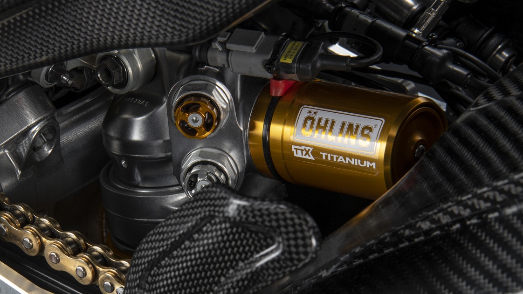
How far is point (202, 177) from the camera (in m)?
0.824
